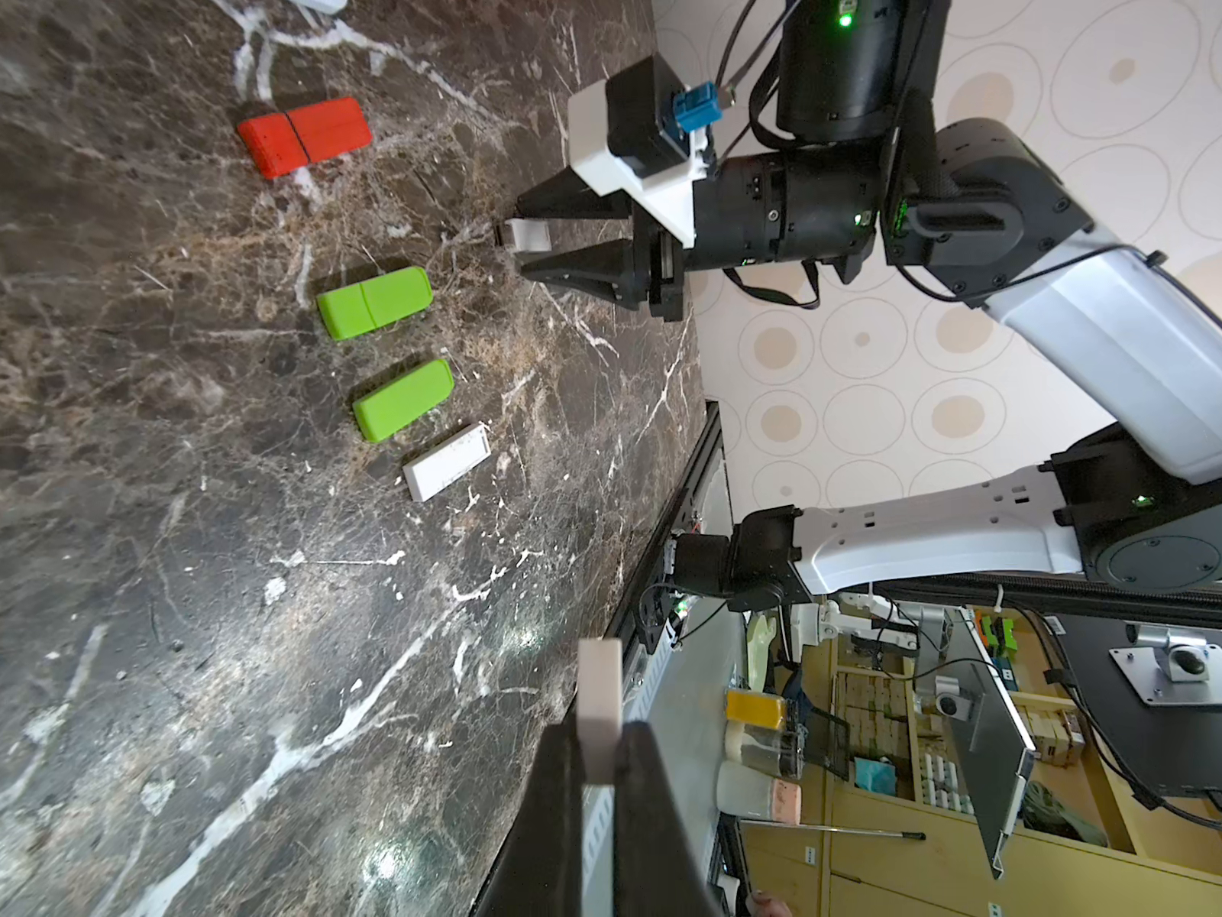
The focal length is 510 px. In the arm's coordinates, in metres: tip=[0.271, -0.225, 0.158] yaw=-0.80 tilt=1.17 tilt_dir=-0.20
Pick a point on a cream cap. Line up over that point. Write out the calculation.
Cream cap: at (599, 684)
Going straight down, the gripper lands at: (179, 648)
Gap right in the picture ≈ -0.006 m (as if seen from straight overhead; perspective puts the point's pixel right of the landing spot)
Gap up in the picture ≈ 0.013 m (as if seen from straight overhead; perspective puts the point's pixel below the landing spot)
Picture right, in the arm's axes = (cos(yaw), sin(yaw)) = (cos(-0.80), sin(-0.80)) = (0.697, -0.717)
Picture up, in the arm's axes = (-sin(yaw), cos(yaw)) = (0.717, 0.697)
Move = gap right × picture right + gap up × picture up = -0.006 × (0.697, -0.717) + 0.013 × (0.717, 0.697) = (0.005, 0.013) m
Target = tip + move = (0.271, -0.225) + (0.005, 0.013) = (0.276, -0.212) m
Length of the move = √(0.005² + 0.013²) = 0.014 m
Lined up before the move (within 0.02 m)? 0.014 < 0.02, so yes
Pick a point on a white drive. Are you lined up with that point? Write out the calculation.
White drive: at (444, 474)
Going straight down, the gripper lands at: (179, 648)
Gap right in the picture ≈ 0.108 m
Gap up in the picture ≈ 0.057 m
Picture right, in the arm's axes = (cos(yaw), sin(yaw)) = (cos(-0.80), sin(-0.80)) = (0.697, -0.717)
Picture up, in the arm's axes = (-sin(yaw), cos(yaw)) = (0.717, 0.697)
Move = gap right × picture right + gap up × picture up = 0.108 × (0.697, -0.717) + 0.057 × (0.717, 0.697) = (0.116, -0.038) m
Target = tip + move = (0.271, -0.225) + (0.116, -0.038) = (0.387, -0.263) m
Length of the move = √(0.116² + (-0.038)²) = 0.122 m
Lined up (within 0.02 m)? 0.122 ≥ 0.02, so no
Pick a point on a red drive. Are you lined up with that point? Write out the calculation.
Red drive: at (304, 136)
Going straight down, the gripper lands at: (179, 648)
Gap right in the picture ≈ 0.026 m
Gap up in the picture ≈ 0.173 m
Picture right, in the arm's axes = (cos(yaw), sin(yaw)) = (cos(-0.80), sin(-0.80)) = (0.697, -0.717)
Picture up, in the arm's axes = (-sin(yaw), cos(yaw)) = (0.717, 0.697)
Move = gap right × picture right + gap up × picture up = 0.026 × (0.697, -0.717) + 0.173 × (0.717, 0.697) = (0.142, 0.102) m
Target = tip + move = (0.271, -0.225) + (0.142, 0.102) = (0.413, -0.123) m
Length of the move = √(0.142² + 0.102²) = 0.175 m
Lined up (within 0.02 m)? 0.175 ≥ 0.02, so no
